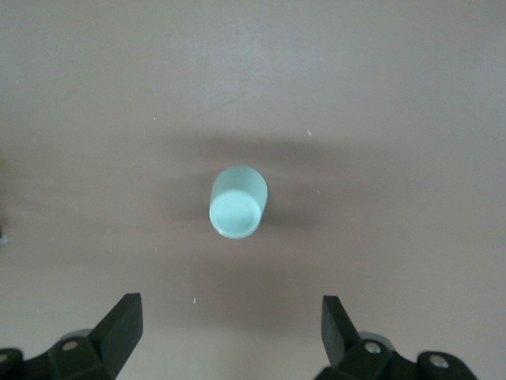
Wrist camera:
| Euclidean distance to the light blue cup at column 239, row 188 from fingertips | 0.184 metres. |
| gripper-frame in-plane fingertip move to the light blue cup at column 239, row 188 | 0.004 metres to the left, then 0.043 metres up. |
